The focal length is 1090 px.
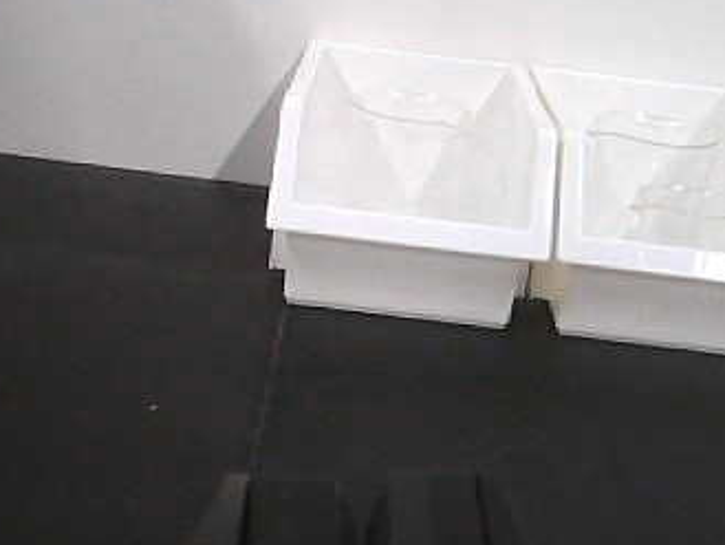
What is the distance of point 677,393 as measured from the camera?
576 millimetres

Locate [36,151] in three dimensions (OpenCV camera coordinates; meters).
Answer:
(-0.242, -0.090, 0.810)

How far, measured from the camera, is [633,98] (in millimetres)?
767

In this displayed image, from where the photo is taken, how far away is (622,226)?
620mm

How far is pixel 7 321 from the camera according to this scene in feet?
1.855

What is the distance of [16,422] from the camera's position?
47.8cm

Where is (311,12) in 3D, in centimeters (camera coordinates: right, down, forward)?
(-3.6, -18.2, 76.3)

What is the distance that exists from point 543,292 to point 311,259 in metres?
0.143

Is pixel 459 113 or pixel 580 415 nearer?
pixel 580 415

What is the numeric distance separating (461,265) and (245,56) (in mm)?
267

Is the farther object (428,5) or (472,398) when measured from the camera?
(428,5)

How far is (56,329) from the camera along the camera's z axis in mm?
563

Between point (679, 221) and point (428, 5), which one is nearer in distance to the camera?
point (679, 221)

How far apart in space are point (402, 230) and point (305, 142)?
78 mm

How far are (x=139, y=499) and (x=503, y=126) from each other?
363 millimetres

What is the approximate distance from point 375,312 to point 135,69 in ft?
0.941

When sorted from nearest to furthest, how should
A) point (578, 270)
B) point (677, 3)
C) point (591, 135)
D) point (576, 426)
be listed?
point (576, 426) → point (578, 270) → point (591, 135) → point (677, 3)

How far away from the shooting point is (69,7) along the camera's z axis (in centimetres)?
76.6

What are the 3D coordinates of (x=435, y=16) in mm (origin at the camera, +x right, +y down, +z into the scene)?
(51, -179, 763)

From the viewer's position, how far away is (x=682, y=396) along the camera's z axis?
22.60 inches

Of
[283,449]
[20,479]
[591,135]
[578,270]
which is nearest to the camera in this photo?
[20,479]

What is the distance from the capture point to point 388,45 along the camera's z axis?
2.533 ft

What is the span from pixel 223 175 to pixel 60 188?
0.121 metres
